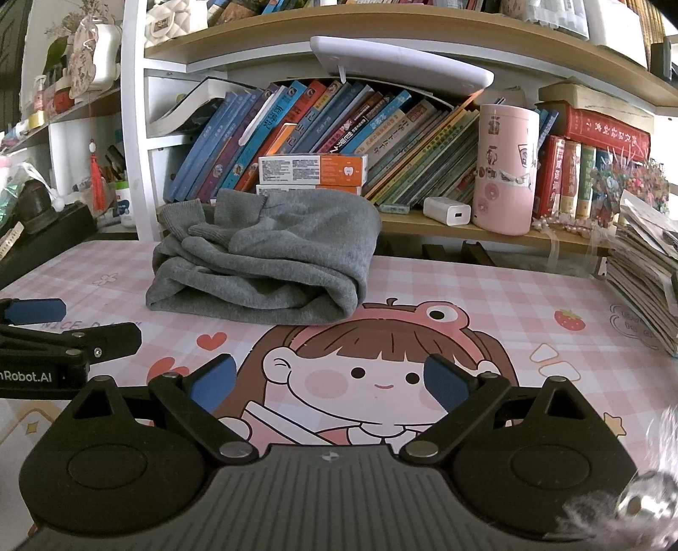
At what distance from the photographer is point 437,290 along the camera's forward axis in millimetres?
319

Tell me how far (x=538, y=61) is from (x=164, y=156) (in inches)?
26.50

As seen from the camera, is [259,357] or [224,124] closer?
[259,357]

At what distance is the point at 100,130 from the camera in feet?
2.25

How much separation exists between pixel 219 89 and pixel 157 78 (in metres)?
0.15

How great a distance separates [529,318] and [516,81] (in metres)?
0.46

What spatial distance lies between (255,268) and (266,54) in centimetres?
42.0

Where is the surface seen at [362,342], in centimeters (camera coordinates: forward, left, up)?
(24.5, -2.8, -4.8)

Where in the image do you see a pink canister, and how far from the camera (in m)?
[507, 170], 0.328 m

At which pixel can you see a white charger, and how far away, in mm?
(447, 211), 379 mm

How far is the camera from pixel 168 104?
50.2 centimetres

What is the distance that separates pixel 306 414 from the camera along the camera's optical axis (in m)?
0.18

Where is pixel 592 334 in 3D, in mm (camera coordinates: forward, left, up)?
(229, -263, -52)

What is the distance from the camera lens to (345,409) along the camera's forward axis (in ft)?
0.60

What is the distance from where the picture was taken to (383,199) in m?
0.46

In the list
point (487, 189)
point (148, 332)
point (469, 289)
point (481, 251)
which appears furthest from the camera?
point (481, 251)

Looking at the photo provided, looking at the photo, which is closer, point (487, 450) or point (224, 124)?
point (487, 450)

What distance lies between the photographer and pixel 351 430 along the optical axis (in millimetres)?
169

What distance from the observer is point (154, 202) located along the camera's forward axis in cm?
49.7
